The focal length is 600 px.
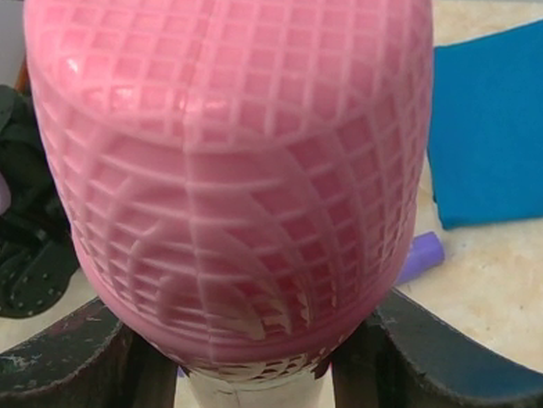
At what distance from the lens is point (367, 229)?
6.9 cm

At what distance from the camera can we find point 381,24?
0.191ft

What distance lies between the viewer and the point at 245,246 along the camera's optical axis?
63 millimetres

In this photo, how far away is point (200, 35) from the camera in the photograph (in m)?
0.055

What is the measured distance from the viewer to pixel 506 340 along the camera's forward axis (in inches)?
16.94

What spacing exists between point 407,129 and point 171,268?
0.030 metres

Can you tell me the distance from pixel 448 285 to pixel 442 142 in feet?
0.422

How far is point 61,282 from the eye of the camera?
0.437 meters

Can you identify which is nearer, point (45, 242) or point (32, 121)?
point (32, 121)

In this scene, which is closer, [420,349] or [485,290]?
[420,349]

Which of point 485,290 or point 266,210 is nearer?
point 266,210

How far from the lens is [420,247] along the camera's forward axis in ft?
1.526

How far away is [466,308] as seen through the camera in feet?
1.486

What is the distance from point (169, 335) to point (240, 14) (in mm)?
43

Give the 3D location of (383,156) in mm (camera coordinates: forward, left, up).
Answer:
(62, -12, 5)

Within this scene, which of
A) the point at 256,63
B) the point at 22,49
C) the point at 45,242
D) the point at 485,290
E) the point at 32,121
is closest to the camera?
the point at 256,63

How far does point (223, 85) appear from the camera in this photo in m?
0.053

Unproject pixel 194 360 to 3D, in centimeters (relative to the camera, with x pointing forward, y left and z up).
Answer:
(8.6, 1.1, -2.2)

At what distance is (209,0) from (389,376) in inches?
1.98

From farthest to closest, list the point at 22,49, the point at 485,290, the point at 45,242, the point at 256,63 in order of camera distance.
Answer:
the point at 22,49 > the point at 485,290 > the point at 45,242 > the point at 256,63

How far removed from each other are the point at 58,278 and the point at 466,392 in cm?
41.1

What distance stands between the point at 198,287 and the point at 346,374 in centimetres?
5.0

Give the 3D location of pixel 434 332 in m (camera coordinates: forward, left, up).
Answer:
(0.090, -0.024, -0.019)
